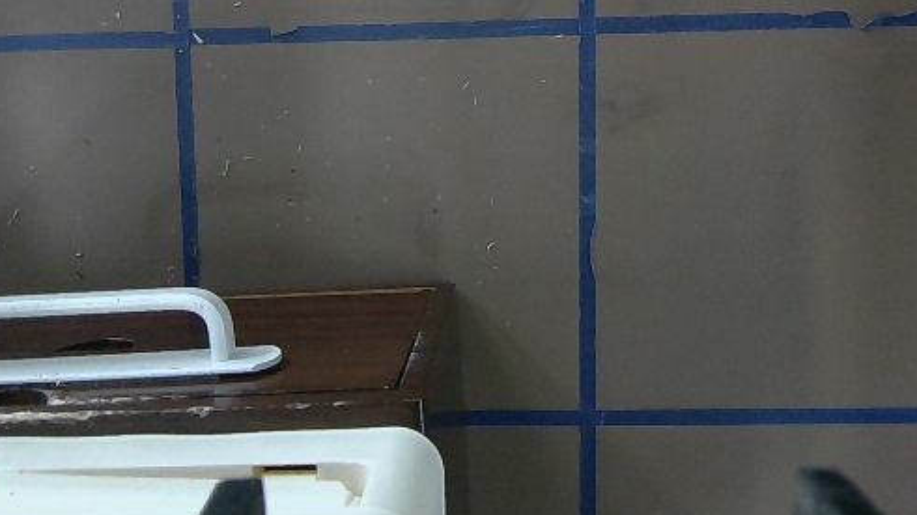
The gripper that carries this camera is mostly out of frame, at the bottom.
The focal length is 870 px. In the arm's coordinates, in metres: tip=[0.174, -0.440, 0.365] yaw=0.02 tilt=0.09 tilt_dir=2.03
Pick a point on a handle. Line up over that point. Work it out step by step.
Handle: at (197, 301)
Spot straight below the gripper: (510, 264)
Gap right in the image: about -0.141 m
Gap up in the image: about 0.003 m
Image right, in the arm's axes = (cos(yaw), sin(yaw)) = (cos(0.02), sin(0.02)) = (1.000, 0.020)
Image up, in the arm's axes = (-sin(yaw), cos(yaw)) = (-0.020, 1.000)
Move = gap right * image right + gap up * image up = -0.141 * (1.000, 0.020) + 0.003 * (-0.020, 1.000) = (-0.141, 0.000) m
Target = tip + move = (0.174, -0.440) + (-0.141, 0.000) = (0.033, -0.440) m
Distance to move = sqrt((-0.141)^2 + 0.000^2) = 0.141 m
Lined up before moving (within 0.02 m)? 0.141 >= 0.02, so no
